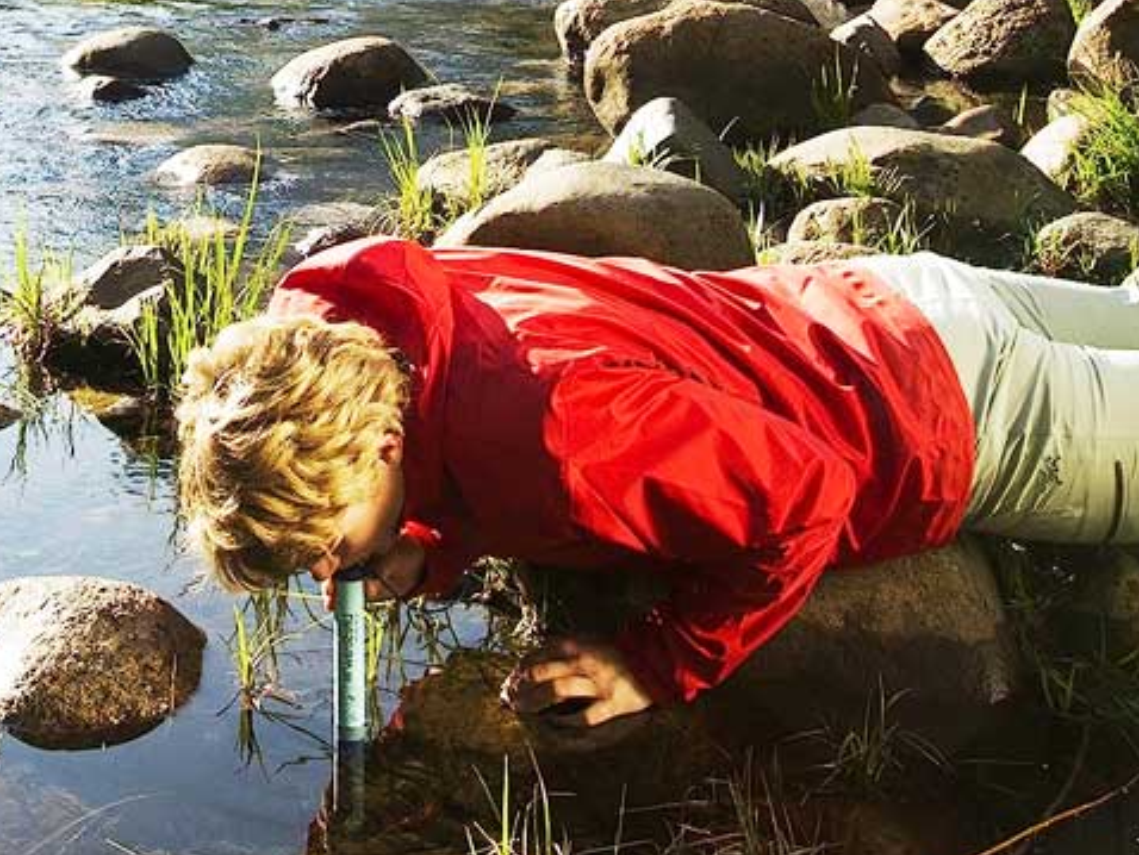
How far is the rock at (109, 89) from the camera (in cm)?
937.5
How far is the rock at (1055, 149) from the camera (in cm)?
690.2
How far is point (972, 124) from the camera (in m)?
7.906
